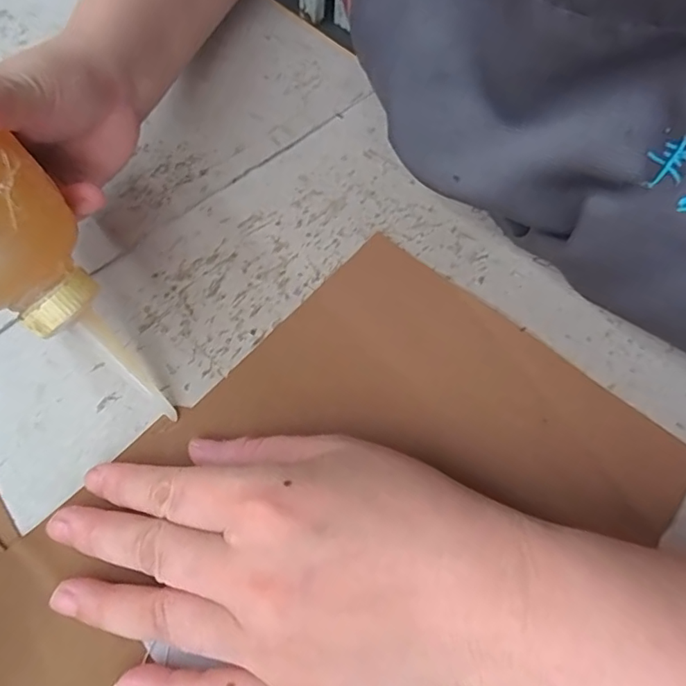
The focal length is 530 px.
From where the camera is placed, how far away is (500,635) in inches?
6.57

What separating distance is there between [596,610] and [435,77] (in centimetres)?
19.5

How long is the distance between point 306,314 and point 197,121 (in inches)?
6.01

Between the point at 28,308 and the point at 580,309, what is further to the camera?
the point at 580,309

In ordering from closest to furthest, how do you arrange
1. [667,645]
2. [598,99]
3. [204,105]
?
[667,645] → [598,99] → [204,105]

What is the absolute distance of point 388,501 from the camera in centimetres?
17.7

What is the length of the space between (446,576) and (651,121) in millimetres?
154

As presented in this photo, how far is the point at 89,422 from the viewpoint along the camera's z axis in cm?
22.5

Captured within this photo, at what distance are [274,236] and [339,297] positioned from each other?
0.05 m

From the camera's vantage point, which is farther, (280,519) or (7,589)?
(7,589)

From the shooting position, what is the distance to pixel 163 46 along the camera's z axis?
26.3 centimetres

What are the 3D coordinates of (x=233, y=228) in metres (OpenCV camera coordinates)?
(-0.059, -0.062, 0.274)

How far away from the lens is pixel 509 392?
245 millimetres

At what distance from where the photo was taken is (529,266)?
0.27 meters

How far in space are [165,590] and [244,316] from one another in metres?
0.12

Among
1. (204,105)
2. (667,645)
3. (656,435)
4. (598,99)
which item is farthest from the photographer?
(204,105)

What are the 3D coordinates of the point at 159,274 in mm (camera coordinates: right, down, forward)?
(-95, -36, 259)

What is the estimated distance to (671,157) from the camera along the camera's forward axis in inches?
6.71

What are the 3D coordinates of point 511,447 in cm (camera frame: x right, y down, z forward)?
(6.9, 4.2, 23.3)

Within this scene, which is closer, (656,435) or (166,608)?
(166,608)

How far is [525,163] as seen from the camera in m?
0.21

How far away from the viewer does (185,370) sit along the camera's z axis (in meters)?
0.24

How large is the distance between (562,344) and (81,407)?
222 millimetres
